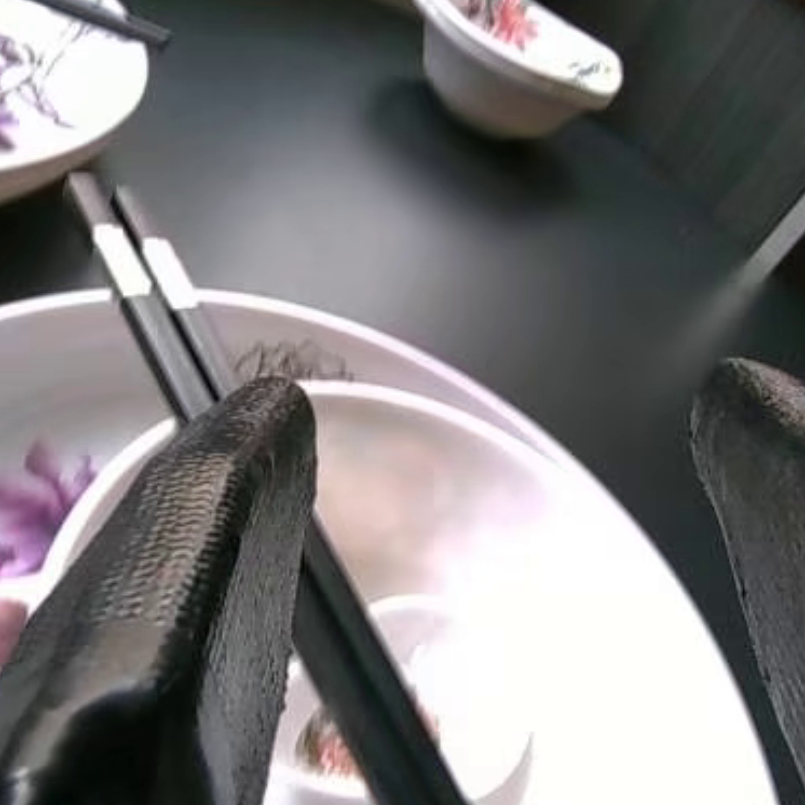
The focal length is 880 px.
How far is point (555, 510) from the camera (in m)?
0.213
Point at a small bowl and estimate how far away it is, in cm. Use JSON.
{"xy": [512, 70], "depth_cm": 44.3}
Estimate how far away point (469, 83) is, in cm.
46.4
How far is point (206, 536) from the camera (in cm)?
6.7
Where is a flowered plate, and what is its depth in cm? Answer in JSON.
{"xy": [18, 91], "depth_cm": 29.6}
